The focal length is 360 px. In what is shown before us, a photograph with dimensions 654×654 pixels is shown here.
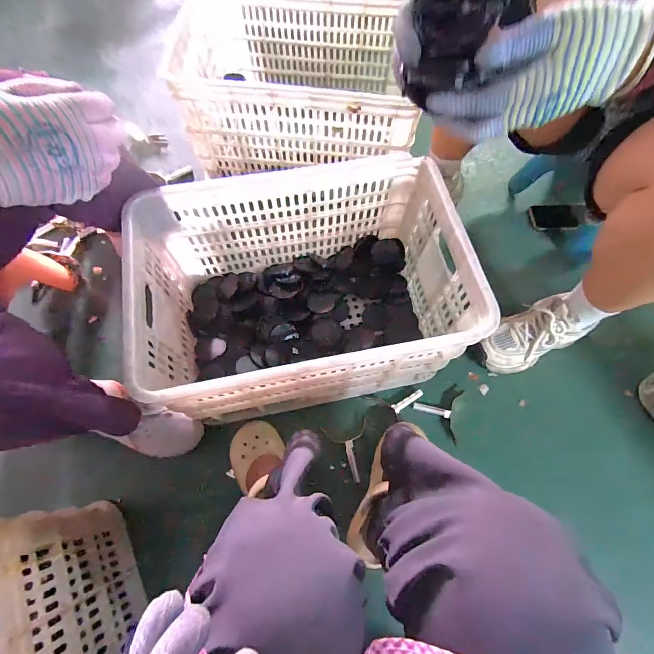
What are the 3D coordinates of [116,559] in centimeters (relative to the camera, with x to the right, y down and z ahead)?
(-37.3, 41.1, 62.9)

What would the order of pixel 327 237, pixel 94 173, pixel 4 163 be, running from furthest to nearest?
pixel 327 237
pixel 94 173
pixel 4 163

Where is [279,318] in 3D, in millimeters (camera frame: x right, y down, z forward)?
(-102, -19, 765)

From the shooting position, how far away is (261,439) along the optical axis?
67.5cm

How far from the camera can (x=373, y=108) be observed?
74.8cm

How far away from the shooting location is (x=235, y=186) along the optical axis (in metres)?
0.630

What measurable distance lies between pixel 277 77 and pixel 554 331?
1.043 metres

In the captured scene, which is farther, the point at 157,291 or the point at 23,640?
the point at 157,291

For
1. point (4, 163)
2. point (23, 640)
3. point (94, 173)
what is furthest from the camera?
point (23, 640)

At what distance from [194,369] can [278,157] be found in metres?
0.561

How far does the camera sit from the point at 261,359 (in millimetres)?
725

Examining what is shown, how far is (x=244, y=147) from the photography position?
881 mm

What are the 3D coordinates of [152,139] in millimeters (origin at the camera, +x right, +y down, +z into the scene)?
(-530, -571, 1082)

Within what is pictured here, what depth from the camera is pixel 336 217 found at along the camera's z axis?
75.1 centimetres

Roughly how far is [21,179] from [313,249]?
1.896 feet

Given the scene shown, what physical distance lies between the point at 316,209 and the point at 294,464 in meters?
0.507

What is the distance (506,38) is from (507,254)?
864mm

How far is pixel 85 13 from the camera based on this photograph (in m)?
1.737

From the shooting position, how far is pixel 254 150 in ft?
2.919

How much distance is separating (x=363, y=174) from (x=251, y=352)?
0.412 m

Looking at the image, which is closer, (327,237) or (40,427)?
(40,427)

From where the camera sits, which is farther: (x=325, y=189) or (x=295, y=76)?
(x=295, y=76)

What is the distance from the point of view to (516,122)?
1.089 ft
